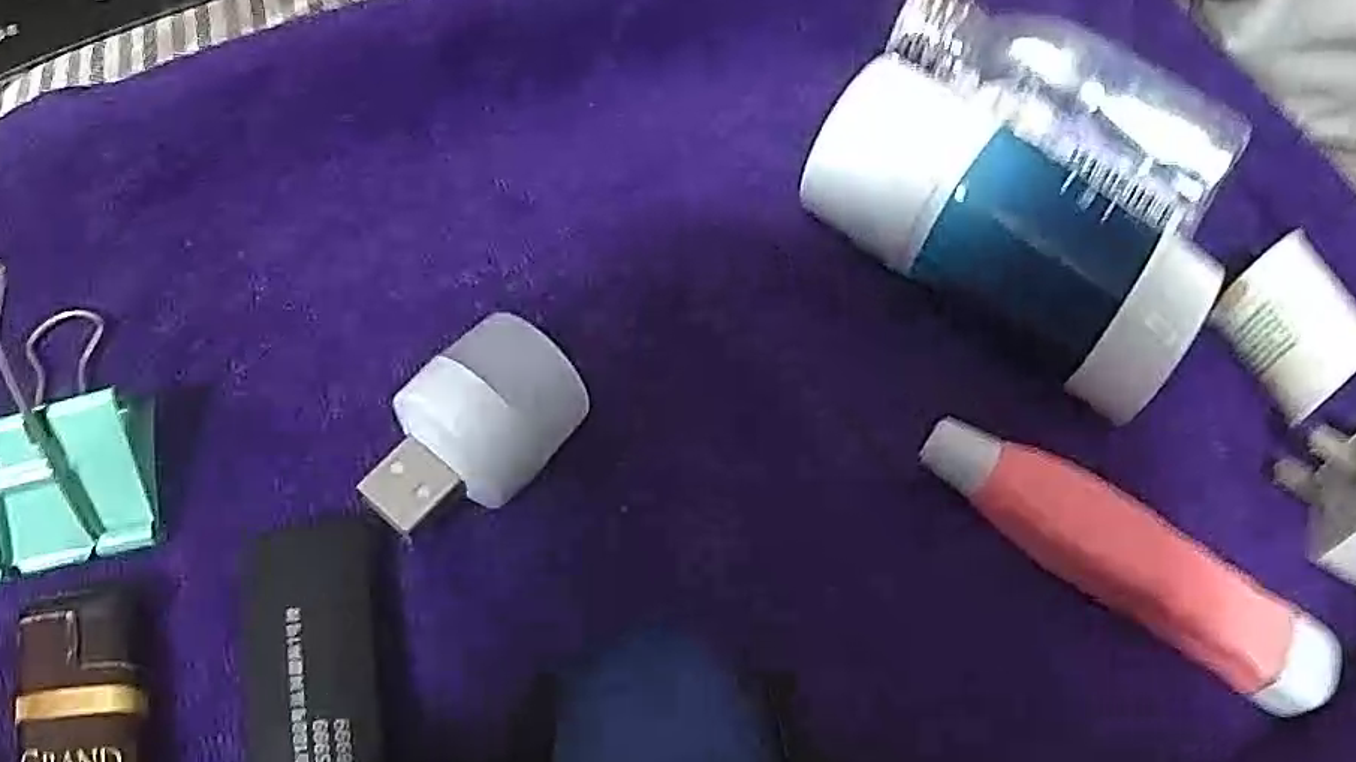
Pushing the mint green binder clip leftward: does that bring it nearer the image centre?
No.
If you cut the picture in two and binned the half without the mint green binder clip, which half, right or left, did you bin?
Right.
